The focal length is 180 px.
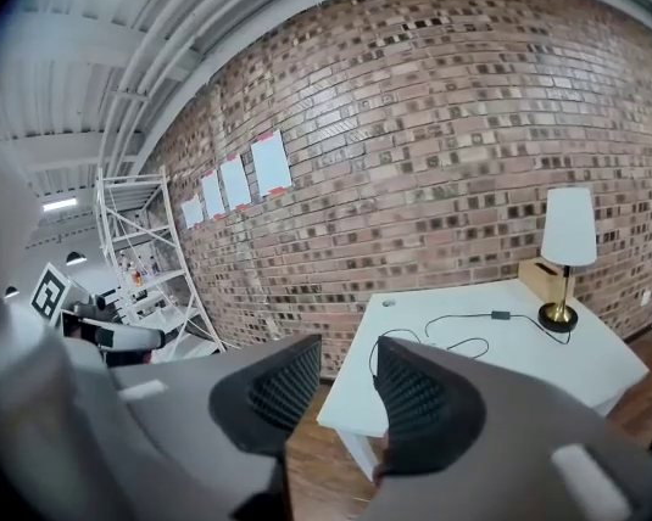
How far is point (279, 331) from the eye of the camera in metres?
1.26

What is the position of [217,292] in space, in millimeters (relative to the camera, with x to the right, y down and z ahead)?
(-915, 279, 1468)

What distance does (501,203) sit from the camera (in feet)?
1.65

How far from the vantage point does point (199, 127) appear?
3.365ft

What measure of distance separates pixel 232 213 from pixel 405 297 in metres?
1.10

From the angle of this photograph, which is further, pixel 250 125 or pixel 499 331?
pixel 250 125

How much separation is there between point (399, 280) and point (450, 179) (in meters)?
0.48

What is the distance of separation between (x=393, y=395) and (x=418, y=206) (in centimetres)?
71.5

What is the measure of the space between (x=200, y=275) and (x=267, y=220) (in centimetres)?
102.7

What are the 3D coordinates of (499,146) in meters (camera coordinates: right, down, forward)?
(0.641, -0.423, 0.435)

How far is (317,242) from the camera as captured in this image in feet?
2.95

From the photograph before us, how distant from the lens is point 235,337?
158.7 cm

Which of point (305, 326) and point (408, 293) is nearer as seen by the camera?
point (408, 293)

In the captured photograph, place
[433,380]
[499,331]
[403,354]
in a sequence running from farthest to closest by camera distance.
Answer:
1. [499,331]
2. [403,354]
3. [433,380]

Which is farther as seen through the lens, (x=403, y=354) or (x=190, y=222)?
(x=190, y=222)

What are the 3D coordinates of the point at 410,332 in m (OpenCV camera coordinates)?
(0.264, 0.238, 0.536)

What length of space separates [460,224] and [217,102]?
1.58 m

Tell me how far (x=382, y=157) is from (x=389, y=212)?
0.747ft

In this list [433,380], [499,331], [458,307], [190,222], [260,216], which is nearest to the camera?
[433,380]

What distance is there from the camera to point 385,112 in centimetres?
57.7

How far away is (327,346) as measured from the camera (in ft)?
3.64

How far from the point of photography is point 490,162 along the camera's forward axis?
0.47 meters

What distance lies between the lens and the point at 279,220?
955 mm
